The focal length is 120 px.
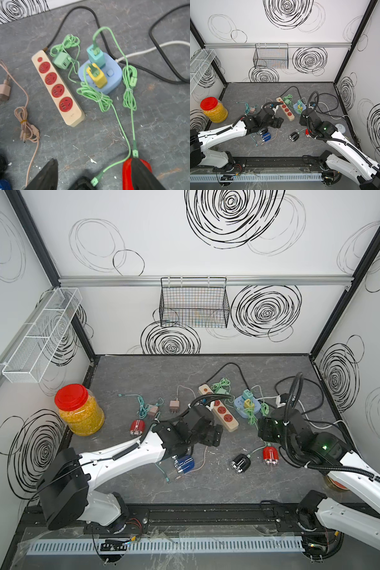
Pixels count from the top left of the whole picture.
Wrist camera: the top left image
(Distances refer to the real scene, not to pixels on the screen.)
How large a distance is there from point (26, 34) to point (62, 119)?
36.7 cm

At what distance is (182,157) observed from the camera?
23.9 centimetres

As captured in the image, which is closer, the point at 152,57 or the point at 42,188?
the point at 42,188

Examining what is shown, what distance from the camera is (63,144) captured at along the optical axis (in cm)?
29.6

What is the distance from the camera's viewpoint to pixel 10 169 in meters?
0.303

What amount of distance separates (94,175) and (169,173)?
152 millimetres

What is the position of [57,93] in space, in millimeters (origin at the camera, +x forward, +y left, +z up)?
(314, 98, 4)

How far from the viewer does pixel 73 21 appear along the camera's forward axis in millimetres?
439

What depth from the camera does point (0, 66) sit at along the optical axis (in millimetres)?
440

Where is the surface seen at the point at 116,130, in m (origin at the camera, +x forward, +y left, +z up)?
(0.282, -0.050, -0.078)

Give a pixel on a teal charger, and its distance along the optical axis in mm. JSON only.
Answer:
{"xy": [94, 56], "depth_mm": 273}

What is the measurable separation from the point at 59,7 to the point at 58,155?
50.7 cm

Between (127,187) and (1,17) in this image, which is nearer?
(127,187)

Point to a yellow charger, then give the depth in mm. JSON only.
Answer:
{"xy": [97, 76], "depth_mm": 253}

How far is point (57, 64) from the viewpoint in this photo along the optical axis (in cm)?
34.8

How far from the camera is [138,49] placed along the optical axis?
0.343 m

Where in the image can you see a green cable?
(130, 93)

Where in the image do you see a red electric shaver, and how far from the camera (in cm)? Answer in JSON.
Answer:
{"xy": [127, 177], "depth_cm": 22.3}

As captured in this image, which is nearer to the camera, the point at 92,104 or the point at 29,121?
the point at 92,104

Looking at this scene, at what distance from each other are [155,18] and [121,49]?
138 mm

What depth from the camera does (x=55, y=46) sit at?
375 millimetres
